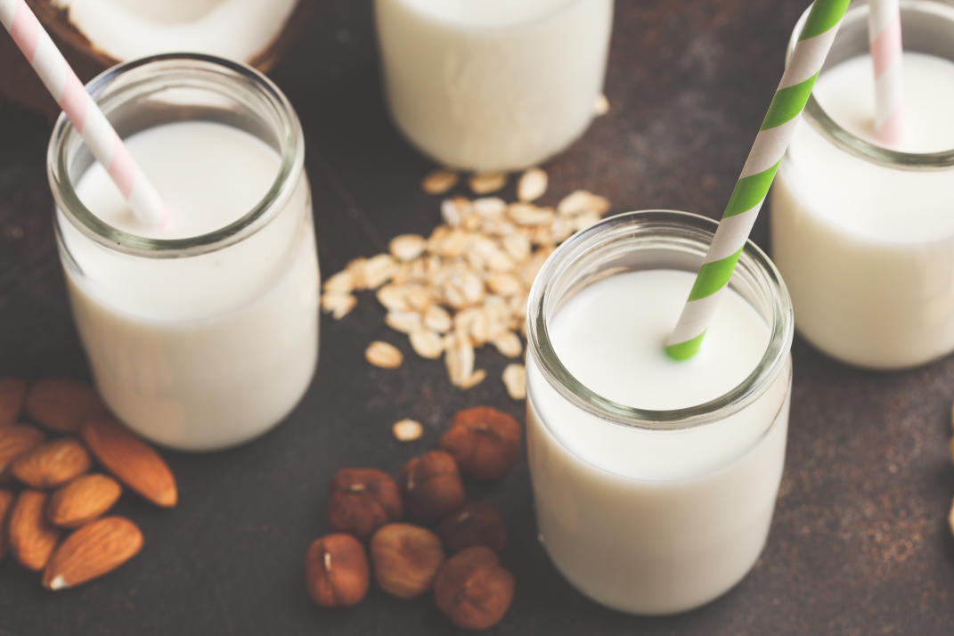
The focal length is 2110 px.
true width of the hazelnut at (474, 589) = 2.0 cm
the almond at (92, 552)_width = 1.3 cm
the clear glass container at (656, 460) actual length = 9.4 cm
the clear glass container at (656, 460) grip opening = 6.1 cm
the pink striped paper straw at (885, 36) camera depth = 51.5 cm
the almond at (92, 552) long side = 2.8 cm
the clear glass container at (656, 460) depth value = 48.2 cm
